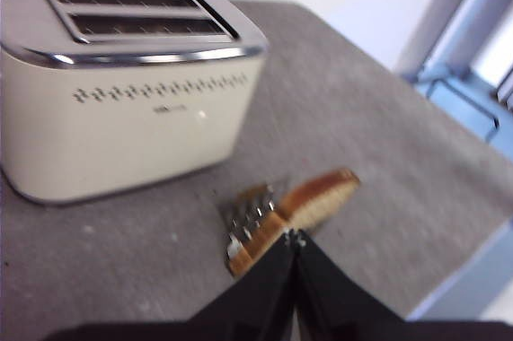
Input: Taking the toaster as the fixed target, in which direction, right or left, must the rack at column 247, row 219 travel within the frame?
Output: left
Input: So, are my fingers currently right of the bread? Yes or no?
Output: no
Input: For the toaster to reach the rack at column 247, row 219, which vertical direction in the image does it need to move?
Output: down
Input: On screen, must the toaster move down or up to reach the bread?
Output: down
